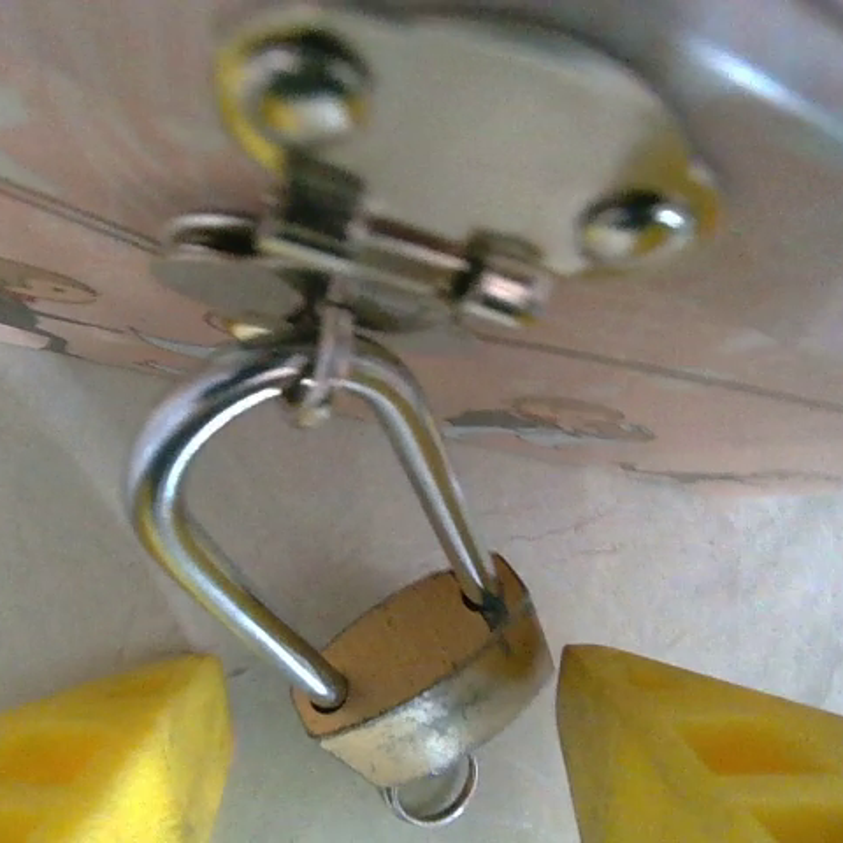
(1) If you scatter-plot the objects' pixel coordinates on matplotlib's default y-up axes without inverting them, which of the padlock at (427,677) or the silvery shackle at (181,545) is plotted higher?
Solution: the padlock
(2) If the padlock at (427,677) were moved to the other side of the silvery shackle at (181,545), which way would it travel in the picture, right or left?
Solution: left
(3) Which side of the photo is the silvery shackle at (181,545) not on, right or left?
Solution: right
